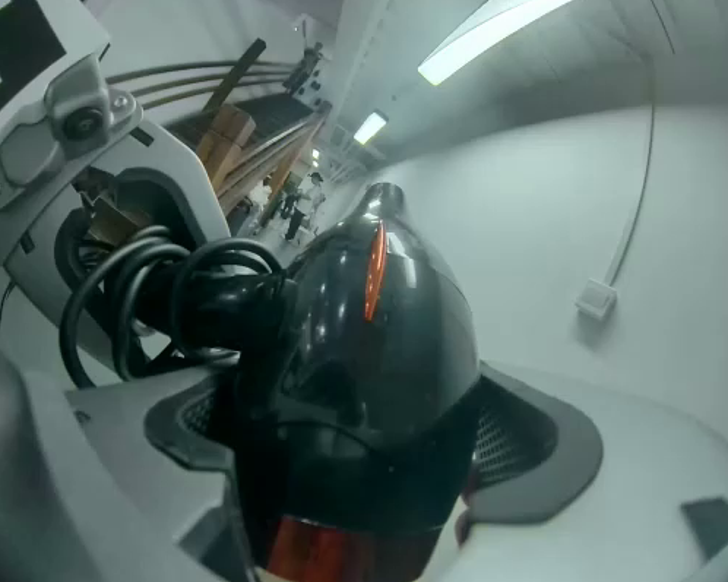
Query: Is the spot at pixel (529, 89) less than 50 cm away from where the picture was taken? (Y/N)
Result: N
Query: Tell me how far into the scene the spot at pixel (320, 65) sits, measured from the camera. Measure in centimetres.
Result: 228.3 cm
Query: how far apart the spot at pixel (462, 261) and the spot at pixel (529, 89)
Measure in centimetres.
Result: 161.6 cm
Query: How far from the camera would you say the spot at pixel (408, 138) is? Measure in centimetres.
Result: 273.0 cm
